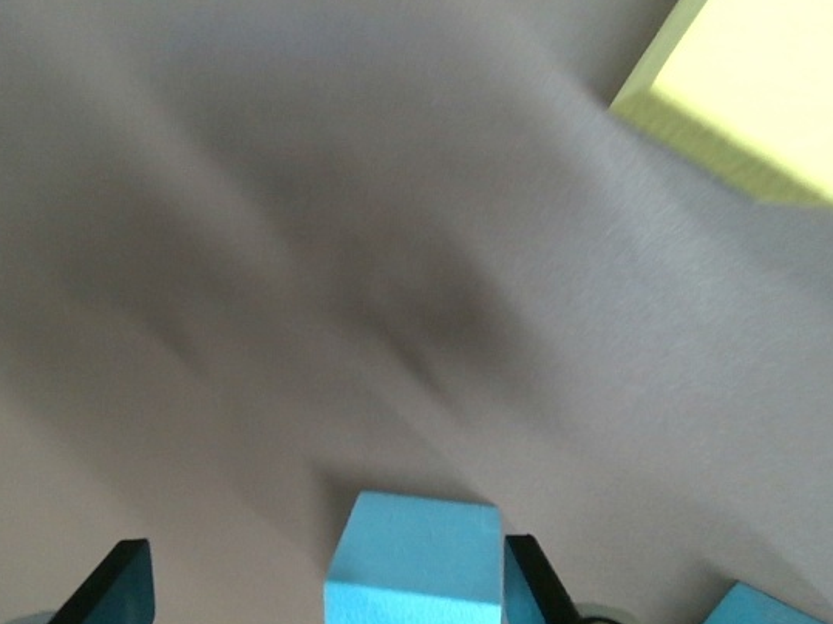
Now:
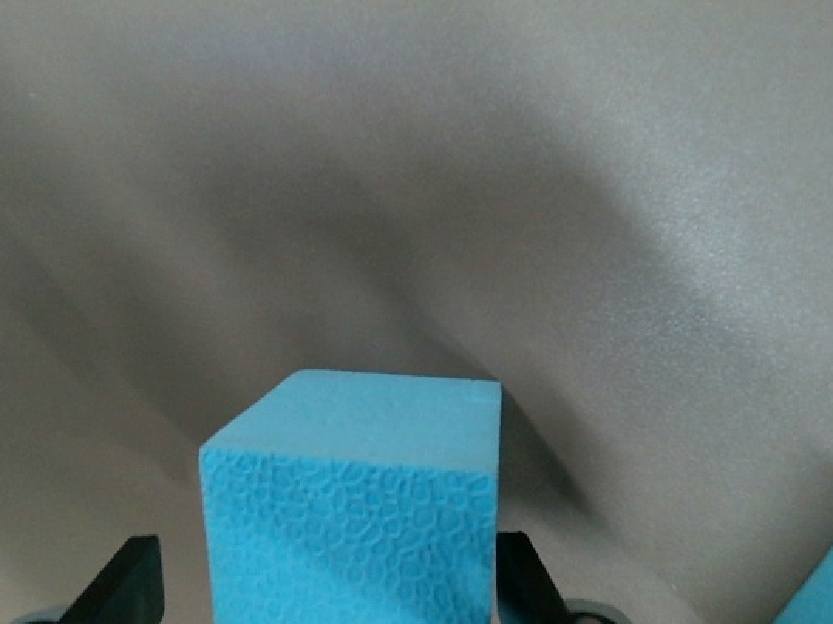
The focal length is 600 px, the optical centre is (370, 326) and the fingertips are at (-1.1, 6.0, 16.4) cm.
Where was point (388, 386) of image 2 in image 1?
[425, 514]
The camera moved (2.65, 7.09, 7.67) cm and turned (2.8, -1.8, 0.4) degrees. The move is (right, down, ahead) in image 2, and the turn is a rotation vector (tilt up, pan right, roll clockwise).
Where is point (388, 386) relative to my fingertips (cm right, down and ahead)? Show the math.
Same point in image 1: (425, 514)
Lens distortion: small
Corrected for the turn = (425, 514) rotated by (-2.8, 1.8, -0.4) degrees = (447, 547)
Disparity in y = 547 − 386 = 161 px
Pixels from centre = 547 − 326 = 221 px
Depth = (focal length × move down − pixels from centre × move ahead) / disparity = (600 × 7.09 − 221 × 7.67) / 161 = (4254 − 1695.07) / 161 = 2558.93 / 161 = 15.9 cm
Right of the camera = (x − centre x) × depth / focal length = (388 − 370) × 15.9 / 600 = 0.5 cm
Down from the camera = (y − centre y) × depth / focal length = (386 − 326) × 15.9 / 600 = 1.6 cm
From the fingertips = (right, down, depth) − fingertips = (0.5, 1.6, 15.9) − (-1.1, 6.0, 16.4) = (1.6, -4.4, -0.5) cm
Between the fingers? no
